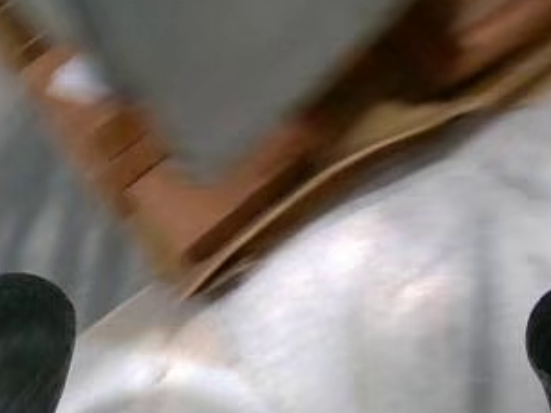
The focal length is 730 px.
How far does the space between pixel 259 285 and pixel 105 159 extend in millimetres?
194

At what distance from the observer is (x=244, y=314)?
0.707 metres

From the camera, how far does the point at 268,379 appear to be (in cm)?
68.2

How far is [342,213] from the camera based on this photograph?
29.55 inches

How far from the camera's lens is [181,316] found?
0.707m

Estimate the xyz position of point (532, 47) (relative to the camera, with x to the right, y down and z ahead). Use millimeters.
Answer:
(285, -175, 834)

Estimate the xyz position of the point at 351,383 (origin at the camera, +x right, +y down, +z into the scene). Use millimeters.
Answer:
(72, 169, 681)

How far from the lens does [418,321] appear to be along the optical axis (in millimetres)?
707

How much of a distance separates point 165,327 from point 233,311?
0.228ft

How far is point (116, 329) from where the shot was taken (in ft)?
2.311

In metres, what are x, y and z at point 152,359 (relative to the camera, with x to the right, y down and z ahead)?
(-0.120, 0.150, 0.691)

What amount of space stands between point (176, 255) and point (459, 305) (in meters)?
0.282

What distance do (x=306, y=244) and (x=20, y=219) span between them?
31.0 centimetres

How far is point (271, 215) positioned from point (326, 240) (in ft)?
0.207

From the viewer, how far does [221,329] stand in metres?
0.702

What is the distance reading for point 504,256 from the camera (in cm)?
73.8

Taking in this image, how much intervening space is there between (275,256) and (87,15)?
378mm

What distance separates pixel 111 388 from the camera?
0.681 meters
